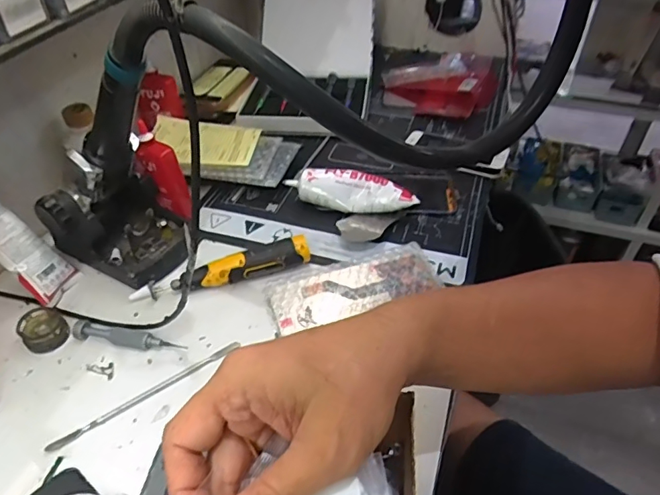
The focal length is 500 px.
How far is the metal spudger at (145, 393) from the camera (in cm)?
42.6
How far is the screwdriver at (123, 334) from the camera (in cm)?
46.1
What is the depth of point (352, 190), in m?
0.571
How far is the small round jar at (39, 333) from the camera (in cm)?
46.7
